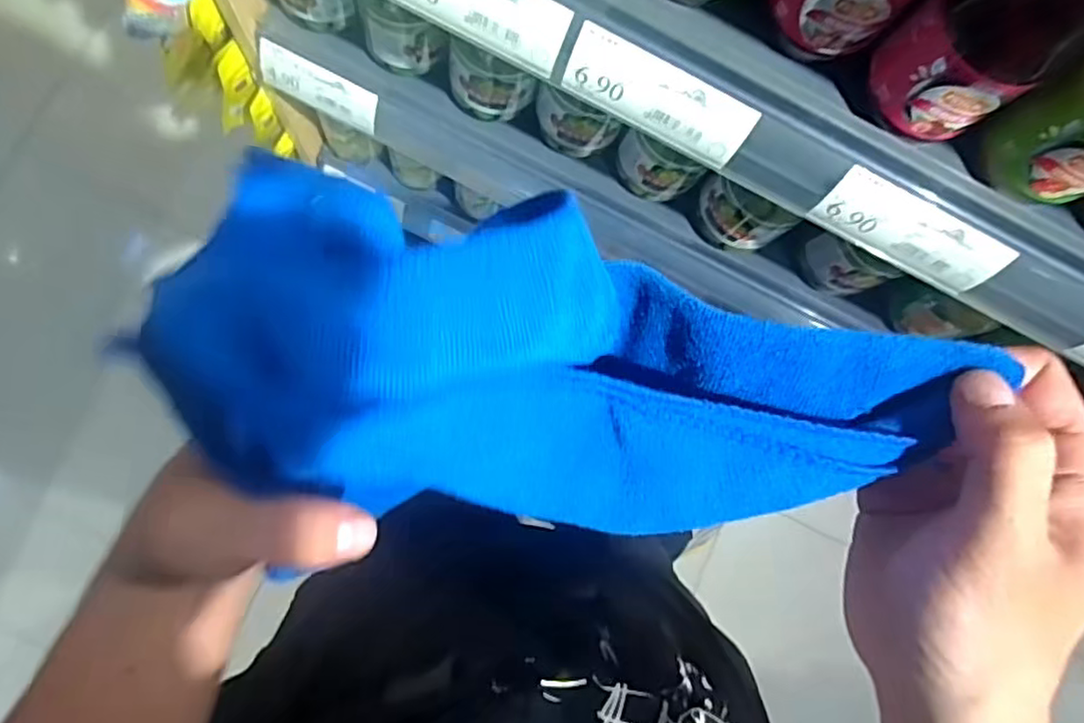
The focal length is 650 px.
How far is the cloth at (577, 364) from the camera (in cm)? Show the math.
Endpoints: (173, 271), (1020, 388)
Actual size ~ 26.6 cm
Apparent size = sqrt((1020 - 173)**2 + (388 - 271)**2) = 855 px
Distance = focal length * actual size / apparent size = 650 * 26.6 / 855 = 20.2 cm
